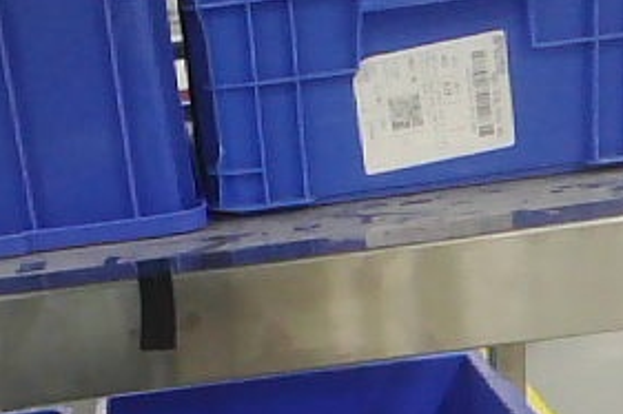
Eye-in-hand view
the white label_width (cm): 9.8
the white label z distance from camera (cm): 70.7
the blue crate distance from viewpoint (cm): 69.7
